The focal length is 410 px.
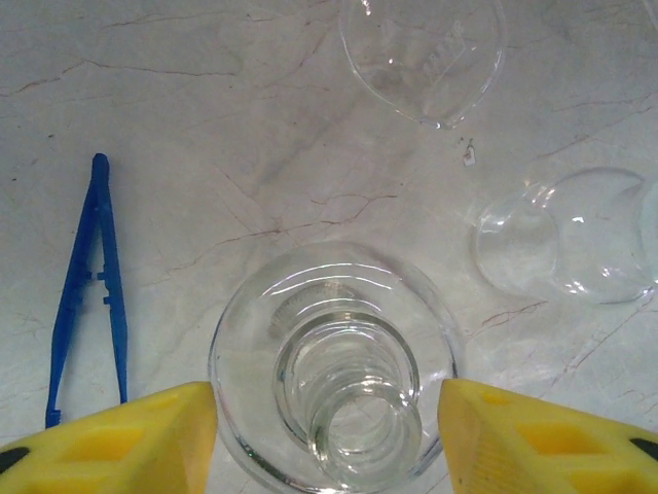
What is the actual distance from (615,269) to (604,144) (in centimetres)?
5.6

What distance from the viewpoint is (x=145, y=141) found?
16.2cm

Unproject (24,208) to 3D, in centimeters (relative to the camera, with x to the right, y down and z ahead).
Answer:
(-11.7, -1.6, 15.6)

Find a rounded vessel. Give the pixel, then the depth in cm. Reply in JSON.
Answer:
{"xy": [422, 51], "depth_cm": 17.3}

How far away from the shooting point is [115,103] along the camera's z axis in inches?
6.34

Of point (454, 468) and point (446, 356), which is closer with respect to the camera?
point (454, 468)

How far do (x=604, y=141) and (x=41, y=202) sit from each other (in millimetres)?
240

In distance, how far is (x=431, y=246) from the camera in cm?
17.1

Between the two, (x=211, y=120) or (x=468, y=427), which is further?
(x=211, y=120)

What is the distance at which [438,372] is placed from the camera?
0.161 meters

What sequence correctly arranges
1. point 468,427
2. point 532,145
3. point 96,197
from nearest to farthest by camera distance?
point 468,427 < point 96,197 < point 532,145

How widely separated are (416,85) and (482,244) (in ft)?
0.242

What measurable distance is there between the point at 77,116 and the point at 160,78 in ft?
0.119

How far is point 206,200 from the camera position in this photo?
0.535 feet

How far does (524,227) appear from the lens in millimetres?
175

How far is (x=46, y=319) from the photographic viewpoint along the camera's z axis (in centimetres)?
15.6

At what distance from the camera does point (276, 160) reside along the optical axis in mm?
166

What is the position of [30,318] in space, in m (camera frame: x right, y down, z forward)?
(-0.114, 0.027, 0.155)

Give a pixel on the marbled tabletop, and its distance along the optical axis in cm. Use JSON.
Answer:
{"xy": [226, 124], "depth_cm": 16.5}

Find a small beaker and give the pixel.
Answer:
(571, 232)
